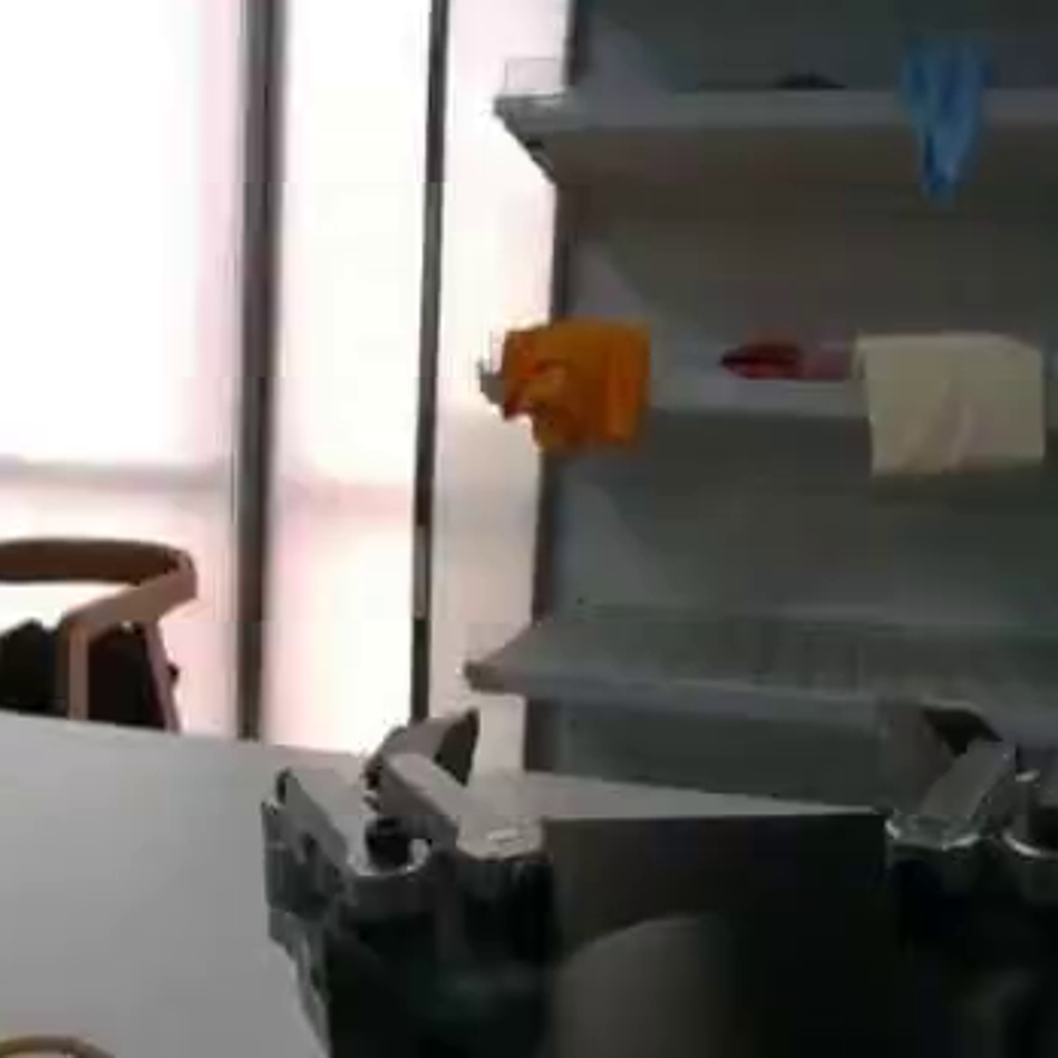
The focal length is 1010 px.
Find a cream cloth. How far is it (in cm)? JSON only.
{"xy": [959, 405], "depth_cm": 112.7}
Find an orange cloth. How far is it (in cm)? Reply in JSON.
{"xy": [579, 360], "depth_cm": 119.3}
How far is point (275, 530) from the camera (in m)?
1.982
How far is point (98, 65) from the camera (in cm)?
201.2
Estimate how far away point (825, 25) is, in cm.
152.0
